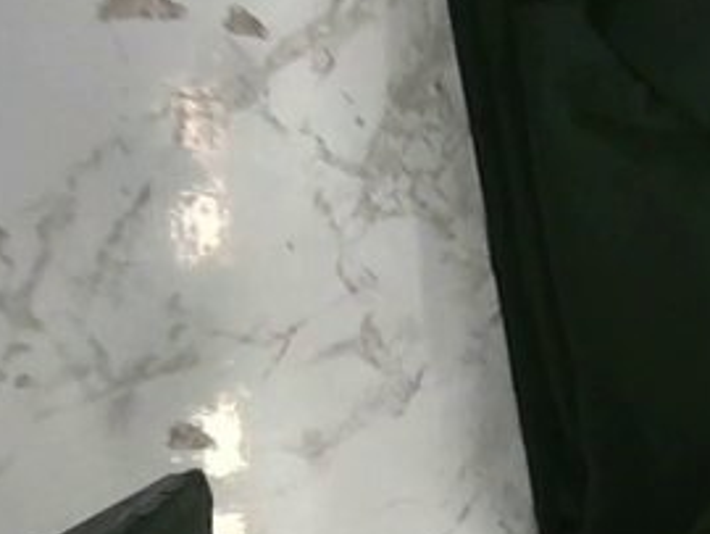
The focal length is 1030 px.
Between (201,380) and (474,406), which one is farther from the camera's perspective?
(474,406)

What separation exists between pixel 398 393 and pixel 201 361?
5.3 cm

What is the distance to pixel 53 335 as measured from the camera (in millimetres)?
218

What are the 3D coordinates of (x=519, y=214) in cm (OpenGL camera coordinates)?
(3.9, 1.2, -24.5)

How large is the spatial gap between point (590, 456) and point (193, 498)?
0.146m

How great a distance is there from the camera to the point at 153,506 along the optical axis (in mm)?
128

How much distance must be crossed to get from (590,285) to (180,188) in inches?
3.92

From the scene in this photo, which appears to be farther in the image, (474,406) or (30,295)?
(474,406)

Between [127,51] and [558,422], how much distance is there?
0.451 feet

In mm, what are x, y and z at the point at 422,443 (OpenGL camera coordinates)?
(18, -46, -268)

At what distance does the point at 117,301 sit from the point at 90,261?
0.033ft

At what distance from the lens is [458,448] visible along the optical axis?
0.900 ft

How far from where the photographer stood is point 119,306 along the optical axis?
223mm

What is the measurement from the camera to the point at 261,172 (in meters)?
0.229

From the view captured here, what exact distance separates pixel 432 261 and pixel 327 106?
0.047 meters

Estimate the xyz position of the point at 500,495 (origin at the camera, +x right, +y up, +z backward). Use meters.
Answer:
(0.041, -0.065, -0.285)

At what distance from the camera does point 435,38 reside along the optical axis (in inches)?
9.44

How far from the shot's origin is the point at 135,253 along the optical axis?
0.726 feet

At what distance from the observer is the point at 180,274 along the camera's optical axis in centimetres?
22.6

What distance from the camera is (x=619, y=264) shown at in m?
0.251

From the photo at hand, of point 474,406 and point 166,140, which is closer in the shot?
point 166,140
